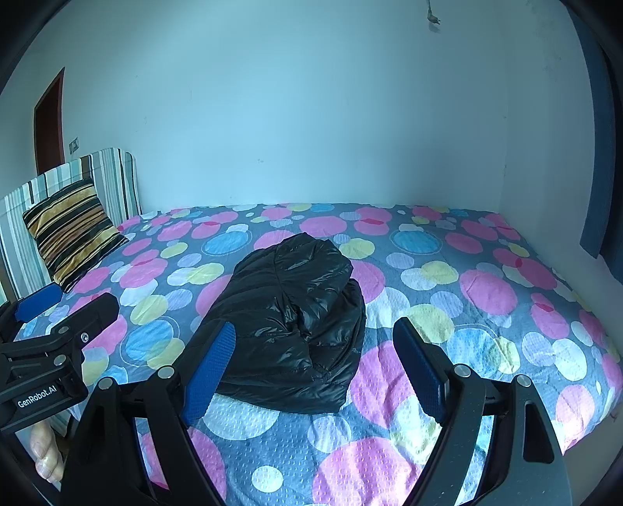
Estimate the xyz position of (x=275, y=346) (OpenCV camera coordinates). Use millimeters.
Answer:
(-40, 86, 229)

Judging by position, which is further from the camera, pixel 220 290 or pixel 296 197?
pixel 296 197

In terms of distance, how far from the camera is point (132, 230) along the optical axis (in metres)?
0.90

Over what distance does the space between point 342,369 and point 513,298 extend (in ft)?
1.49

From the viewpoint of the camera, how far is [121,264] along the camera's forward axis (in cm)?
63.4

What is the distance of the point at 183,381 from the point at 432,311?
1.485 feet

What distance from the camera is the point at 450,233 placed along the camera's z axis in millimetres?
715

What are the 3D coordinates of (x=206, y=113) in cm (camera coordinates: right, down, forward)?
(-47.5, -64.9, 82.4)

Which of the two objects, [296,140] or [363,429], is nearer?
[363,429]

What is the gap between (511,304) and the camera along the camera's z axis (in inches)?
15.63

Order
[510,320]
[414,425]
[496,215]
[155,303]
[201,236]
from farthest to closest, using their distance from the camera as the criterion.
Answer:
[496,215] > [201,236] > [155,303] > [510,320] > [414,425]

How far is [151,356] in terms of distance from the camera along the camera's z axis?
328 mm

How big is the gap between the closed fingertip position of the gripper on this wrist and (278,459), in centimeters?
20.4

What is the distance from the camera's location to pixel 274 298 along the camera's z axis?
29.5cm

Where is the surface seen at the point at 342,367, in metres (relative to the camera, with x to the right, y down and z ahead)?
(0.032, 0.129, 0.269)

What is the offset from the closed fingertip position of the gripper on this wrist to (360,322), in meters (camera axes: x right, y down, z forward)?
(0.063, 0.050, 0.197)

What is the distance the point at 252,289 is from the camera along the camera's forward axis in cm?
32.3

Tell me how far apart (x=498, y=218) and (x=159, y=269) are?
4.269ft

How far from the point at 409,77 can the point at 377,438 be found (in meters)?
1.07

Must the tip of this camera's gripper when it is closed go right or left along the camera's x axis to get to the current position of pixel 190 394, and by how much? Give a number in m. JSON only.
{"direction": "left", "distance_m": 0.044}

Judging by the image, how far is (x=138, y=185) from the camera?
102.4 cm

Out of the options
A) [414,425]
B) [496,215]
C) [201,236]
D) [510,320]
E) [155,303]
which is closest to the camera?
[414,425]

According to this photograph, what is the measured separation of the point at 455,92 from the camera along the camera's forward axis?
66.4 centimetres

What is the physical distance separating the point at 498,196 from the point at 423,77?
632 mm

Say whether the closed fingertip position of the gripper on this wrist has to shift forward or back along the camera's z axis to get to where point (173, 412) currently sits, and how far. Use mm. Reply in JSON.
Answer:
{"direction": "back", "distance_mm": 76}

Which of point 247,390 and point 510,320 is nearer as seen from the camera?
point 247,390

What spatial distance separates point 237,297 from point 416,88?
960mm
